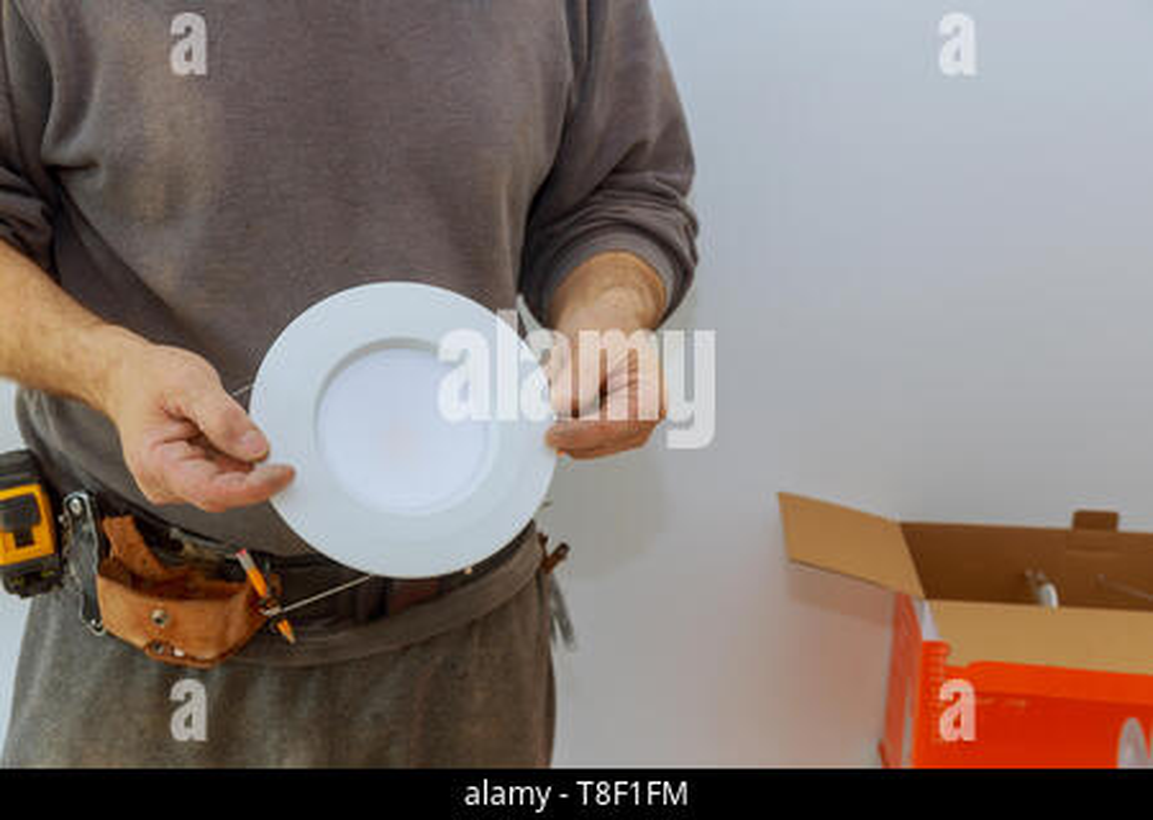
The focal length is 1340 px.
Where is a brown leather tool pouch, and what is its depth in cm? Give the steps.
Pixel: (172, 603)
Endpoints: (101, 567), (247, 641)
Size in the image = √((247 − 101)² + (641 − 567)²) = 164 px
Physical size ≈ 11.0 cm
Distance = focal length × physical size ÷ size in the image = 1340 × 11.0 ÷ 164 = 89.9 cm
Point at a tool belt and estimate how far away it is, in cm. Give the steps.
Pixel: (211, 585)
Endpoints: (67, 570), (498, 565)
Size in the image = √((498 − 67)² + (570 − 565)²) = 431 px
Physical size ≈ 29.1 cm
Distance = focal length × physical size ÷ size in the image = 1340 × 29.1 ÷ 431 = 90.5 cm
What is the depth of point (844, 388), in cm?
124.6
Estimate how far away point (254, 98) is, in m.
0.87
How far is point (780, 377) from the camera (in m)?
1.25
